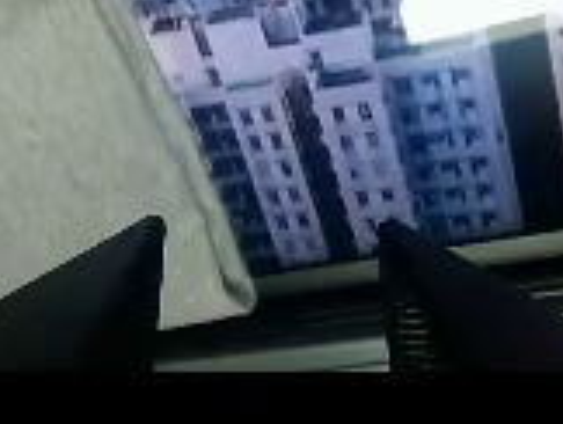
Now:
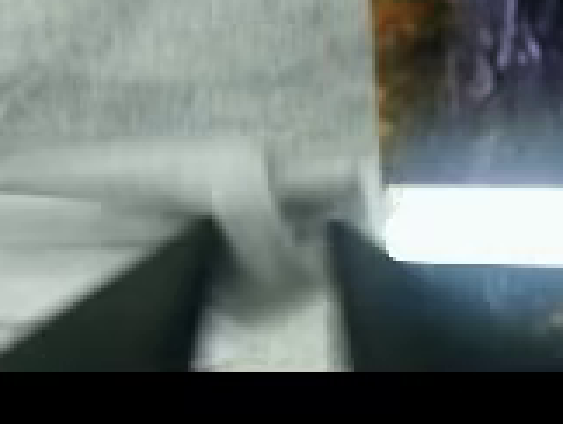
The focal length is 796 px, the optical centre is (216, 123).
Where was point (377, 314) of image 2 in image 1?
on the gripper
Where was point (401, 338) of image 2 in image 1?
on the gripper
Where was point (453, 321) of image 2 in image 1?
on the gripper
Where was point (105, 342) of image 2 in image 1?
on the gripper
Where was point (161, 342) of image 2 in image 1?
on the gripper
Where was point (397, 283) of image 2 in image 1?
on the gripper
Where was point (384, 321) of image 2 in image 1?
on the gripper
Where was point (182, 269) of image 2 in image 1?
on the gripper
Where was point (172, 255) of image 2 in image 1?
on the gripper
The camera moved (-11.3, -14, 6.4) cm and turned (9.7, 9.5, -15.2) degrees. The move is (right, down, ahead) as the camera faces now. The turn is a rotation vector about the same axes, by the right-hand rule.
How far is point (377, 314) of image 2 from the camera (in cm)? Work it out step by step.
Same point in image 1: it moves with the camera, so can't triangulate
Depth: about 12.3 cm
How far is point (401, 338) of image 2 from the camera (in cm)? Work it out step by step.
Same point in image 1: it moves with the camera, so can't triangulate
Depth: about 11.2 cm
